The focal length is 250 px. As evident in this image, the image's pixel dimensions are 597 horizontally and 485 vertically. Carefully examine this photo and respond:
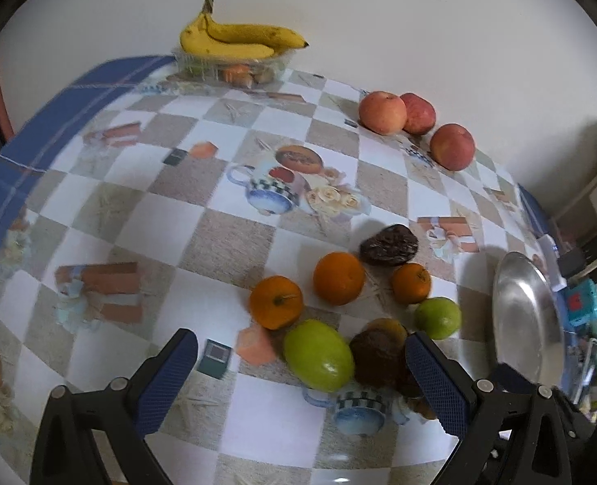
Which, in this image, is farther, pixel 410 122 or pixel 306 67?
pixel 306 67

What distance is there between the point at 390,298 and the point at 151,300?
19.7cm

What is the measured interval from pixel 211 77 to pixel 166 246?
31.0cm

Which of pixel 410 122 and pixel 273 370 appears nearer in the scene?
pixel 273 370

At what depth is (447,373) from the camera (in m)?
0.07

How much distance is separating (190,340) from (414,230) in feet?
0.79

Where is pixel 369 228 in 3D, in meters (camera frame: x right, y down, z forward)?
(0.070, -0.014, 0.240)

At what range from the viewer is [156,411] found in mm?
61

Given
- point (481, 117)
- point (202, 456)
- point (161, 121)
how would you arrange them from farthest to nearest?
point (481, 117)
point (161, 121)
point (202, 456)

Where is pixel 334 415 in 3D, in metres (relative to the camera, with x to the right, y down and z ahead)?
(0.026, 0.123, 0.147)

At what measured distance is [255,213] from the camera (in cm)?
22.0

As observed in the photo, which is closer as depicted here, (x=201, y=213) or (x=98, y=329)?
(x=98, y=329)

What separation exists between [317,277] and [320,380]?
0.07m

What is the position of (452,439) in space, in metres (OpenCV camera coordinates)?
(0.144, 0.180, 0.145)

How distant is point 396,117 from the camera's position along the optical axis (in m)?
0.31

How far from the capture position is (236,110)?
291 mm

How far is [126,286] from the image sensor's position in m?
0.16

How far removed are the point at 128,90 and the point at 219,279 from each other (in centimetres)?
38.4

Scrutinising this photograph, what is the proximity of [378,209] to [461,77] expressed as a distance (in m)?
0.38

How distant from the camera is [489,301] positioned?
0.23 meters

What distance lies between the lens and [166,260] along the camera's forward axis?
0.589 ft

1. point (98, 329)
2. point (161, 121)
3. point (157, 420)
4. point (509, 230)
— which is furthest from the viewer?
point (509, 230)

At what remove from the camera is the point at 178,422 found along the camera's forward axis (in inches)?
4.79
